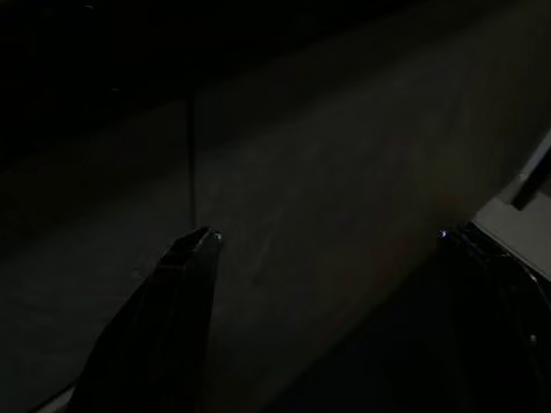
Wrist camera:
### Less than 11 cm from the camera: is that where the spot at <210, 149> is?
no

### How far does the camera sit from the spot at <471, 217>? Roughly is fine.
Along the camera's viewing axis, the spot at <471, 217> is 103 cm out.

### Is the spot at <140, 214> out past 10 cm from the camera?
yes

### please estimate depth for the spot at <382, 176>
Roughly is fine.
From the look of it, the spot at <382, 176> is 43 cm from the camera.

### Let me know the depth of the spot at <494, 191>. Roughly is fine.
The spot at <494, 191> has a depth from the camera of 103 cm.

